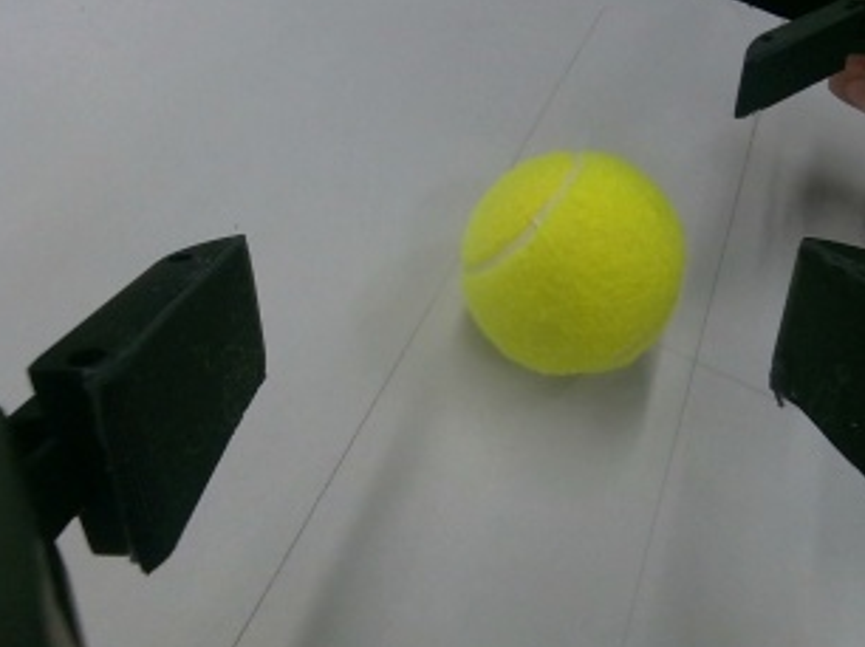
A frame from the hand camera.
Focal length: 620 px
[request] I'm wondering whether the fuzzy yellow-green tennis ball at (575, 238) is less wide than 0.03 m. (Y/N)
[reply] N
[request] How far off is the fuzzy yellow-green tennis ball at (575, 238) from whoever took this picture (metres)? Just the number.
[reply] 0.157
